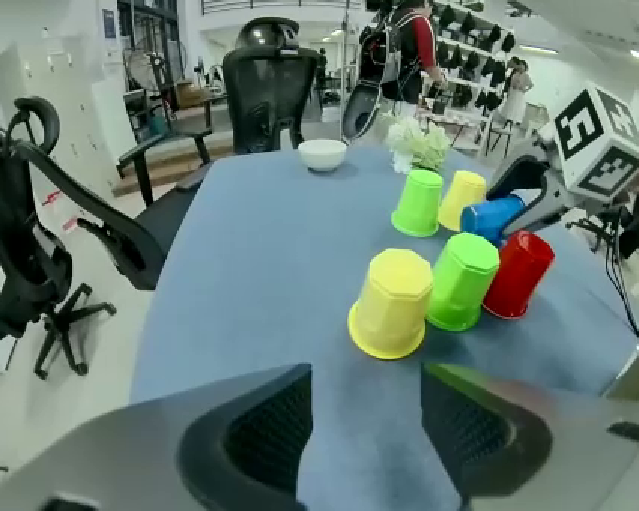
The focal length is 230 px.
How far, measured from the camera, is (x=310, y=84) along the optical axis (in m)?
1.00

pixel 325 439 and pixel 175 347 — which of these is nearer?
pixel 325 439

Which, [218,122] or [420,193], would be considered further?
[218,122]

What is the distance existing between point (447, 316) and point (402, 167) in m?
0.38

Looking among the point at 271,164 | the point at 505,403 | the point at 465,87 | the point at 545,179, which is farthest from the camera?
the point at 465,87

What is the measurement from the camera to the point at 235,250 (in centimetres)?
30.1

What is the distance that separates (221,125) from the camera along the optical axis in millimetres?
3192

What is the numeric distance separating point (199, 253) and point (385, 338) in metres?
0.26

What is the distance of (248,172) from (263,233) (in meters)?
0.24

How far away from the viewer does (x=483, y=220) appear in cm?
24.1

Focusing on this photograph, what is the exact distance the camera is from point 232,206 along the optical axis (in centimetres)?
38.3

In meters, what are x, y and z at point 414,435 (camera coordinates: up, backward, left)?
(-0.137, -0.134, -0.066)

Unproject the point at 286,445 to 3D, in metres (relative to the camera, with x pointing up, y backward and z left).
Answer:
(-0.073, -0.074, 0.016)

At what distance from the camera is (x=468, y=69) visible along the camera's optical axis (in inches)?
73.45

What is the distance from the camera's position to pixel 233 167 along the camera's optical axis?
0.51m

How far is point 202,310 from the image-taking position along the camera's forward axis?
0.769 ft

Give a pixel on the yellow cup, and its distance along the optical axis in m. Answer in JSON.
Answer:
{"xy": [393, 302], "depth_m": 0.147}

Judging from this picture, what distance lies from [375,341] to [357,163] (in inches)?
17.02
